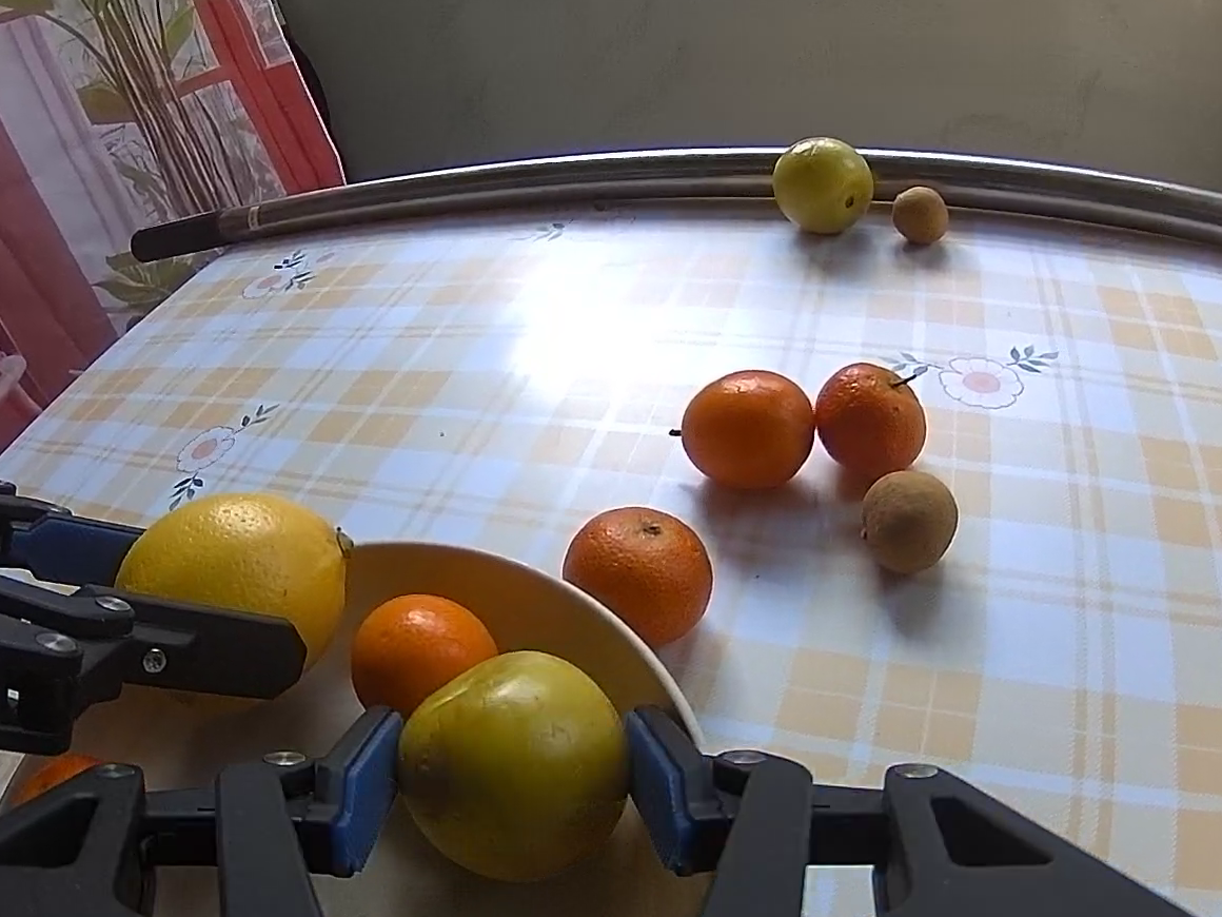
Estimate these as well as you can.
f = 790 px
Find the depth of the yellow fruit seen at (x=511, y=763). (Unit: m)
0.120 m

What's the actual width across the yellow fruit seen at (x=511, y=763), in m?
0.039 m

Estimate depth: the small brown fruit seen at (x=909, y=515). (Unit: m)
0.182 m

